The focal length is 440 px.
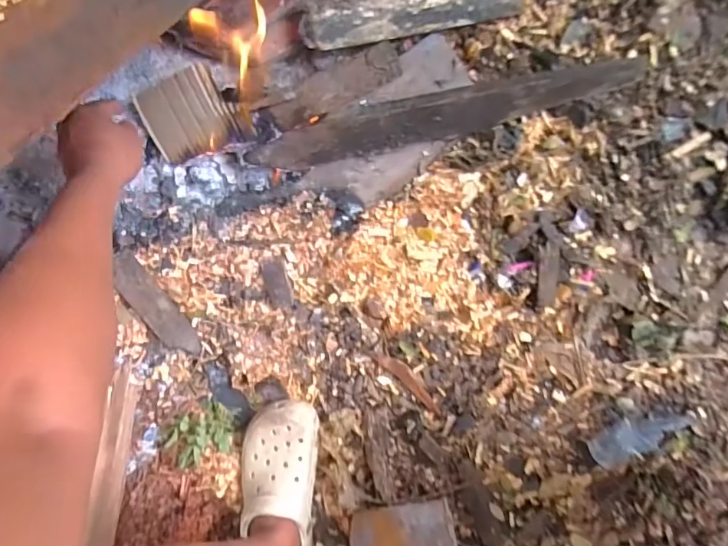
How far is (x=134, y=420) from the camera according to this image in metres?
0.635

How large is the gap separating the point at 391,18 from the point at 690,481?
73.4cm

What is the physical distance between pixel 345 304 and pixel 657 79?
525 millimetres

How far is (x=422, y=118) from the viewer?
0.572 m

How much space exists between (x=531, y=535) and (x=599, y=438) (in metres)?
0.169

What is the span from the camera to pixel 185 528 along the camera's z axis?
0.607 metres

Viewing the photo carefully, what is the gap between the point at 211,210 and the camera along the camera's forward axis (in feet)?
2.012

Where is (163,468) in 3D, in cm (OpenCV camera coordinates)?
(-28.6, 27.9, 63.5)

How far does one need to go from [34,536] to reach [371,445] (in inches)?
19.34

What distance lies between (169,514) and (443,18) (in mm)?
773

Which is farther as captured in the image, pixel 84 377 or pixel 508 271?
pixel 508 271

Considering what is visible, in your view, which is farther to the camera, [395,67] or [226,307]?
[226,307]

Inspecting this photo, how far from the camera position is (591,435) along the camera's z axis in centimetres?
62.5

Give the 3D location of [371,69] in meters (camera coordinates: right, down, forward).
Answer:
(0.009, -0.254, 0.557)

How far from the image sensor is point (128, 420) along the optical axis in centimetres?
60.4

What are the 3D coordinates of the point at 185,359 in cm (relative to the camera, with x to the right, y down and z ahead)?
(-26.4, 12.7, 65.7)

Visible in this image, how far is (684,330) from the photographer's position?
1.960 feet

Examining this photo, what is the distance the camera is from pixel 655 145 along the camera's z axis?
0.613 m

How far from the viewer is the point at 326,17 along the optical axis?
54.4 centimetres

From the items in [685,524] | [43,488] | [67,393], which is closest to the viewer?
[43,488]

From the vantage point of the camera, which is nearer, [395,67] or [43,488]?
[43,488]

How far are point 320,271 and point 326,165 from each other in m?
0.149

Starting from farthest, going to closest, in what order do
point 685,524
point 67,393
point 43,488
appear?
1. point 685,524
2. point 67,393
3. point 43,488
